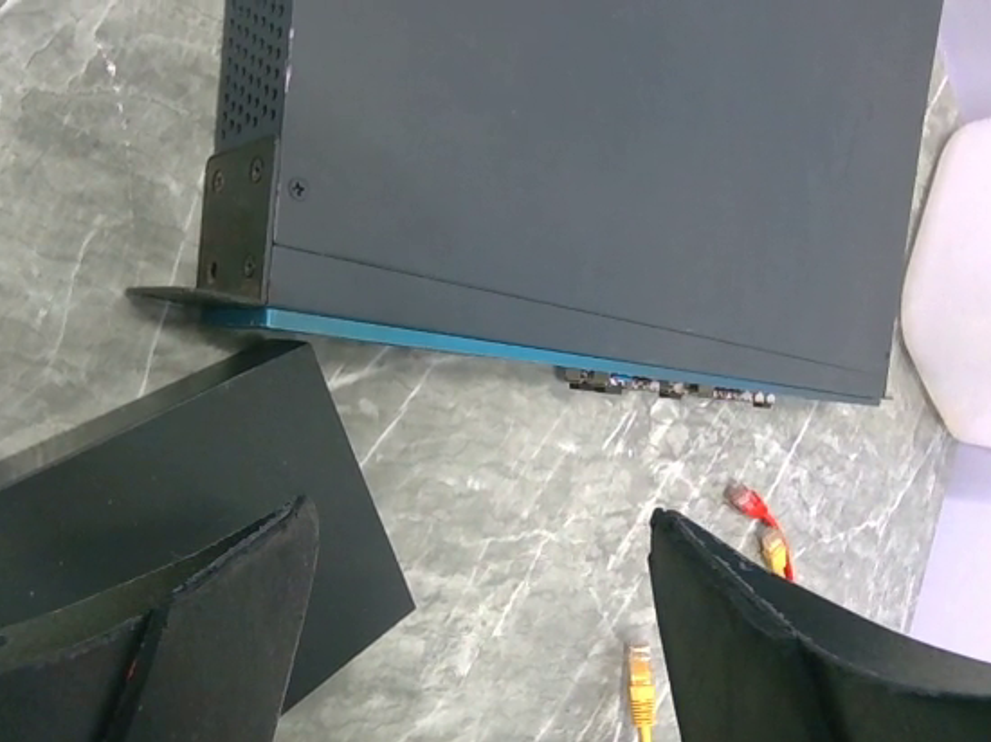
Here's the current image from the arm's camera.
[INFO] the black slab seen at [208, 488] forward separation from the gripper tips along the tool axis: 0.026 m
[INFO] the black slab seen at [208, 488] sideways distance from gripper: 0.074 m to the left
